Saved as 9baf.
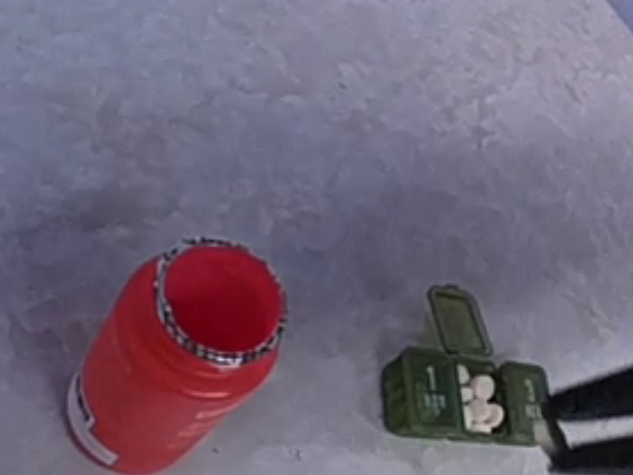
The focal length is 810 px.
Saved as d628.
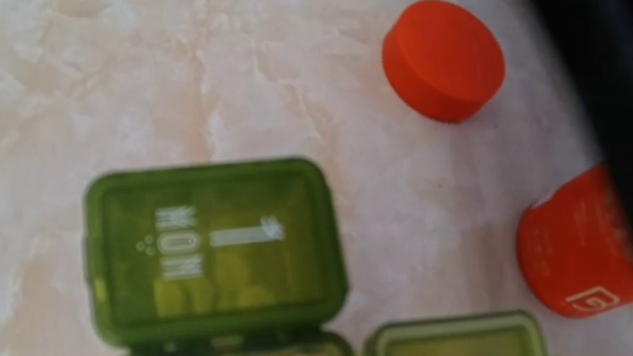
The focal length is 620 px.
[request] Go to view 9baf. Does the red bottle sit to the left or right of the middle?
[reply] Left
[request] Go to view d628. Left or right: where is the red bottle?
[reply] Right
